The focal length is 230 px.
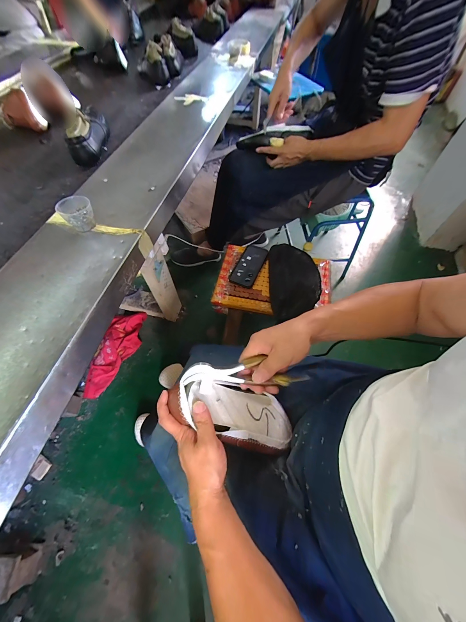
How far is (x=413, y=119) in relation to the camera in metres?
0.617

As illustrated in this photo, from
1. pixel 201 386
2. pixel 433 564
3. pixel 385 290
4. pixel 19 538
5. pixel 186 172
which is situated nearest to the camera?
pixel 433 564

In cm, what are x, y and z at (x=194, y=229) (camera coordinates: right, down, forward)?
(-22.9, -48.8, 141.0)

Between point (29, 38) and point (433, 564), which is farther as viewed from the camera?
point (29, 38)

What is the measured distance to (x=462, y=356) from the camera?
250 millimetres

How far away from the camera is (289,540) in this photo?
34.6 centimetres

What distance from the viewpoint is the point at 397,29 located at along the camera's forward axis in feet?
1.763

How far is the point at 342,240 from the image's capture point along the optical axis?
1.539m

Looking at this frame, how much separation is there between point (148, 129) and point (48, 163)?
1.027ft

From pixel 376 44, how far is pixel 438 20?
139mm

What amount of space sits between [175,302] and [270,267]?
1.690ft

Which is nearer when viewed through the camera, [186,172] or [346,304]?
[346,304]

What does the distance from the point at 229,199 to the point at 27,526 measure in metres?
1.371

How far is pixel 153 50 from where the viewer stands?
3.134 ft

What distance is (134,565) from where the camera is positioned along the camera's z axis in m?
0.752

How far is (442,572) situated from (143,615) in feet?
3.226

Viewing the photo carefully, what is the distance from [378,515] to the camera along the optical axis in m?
0.241

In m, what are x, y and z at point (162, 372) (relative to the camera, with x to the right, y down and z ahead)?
(-0.300, 0.262, 1.002)

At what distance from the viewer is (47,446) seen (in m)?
0.910

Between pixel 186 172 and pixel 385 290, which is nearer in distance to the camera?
pixel 385 290

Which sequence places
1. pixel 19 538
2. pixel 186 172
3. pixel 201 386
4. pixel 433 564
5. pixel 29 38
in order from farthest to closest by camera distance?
1. pixel 29 38
2. pixel 19 538
3. pixel 186 172
4. pixel 201 386
5. pixel 433 564

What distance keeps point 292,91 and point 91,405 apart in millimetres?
1870

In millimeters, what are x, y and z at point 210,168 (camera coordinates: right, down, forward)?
(-175, -1092, 1792)
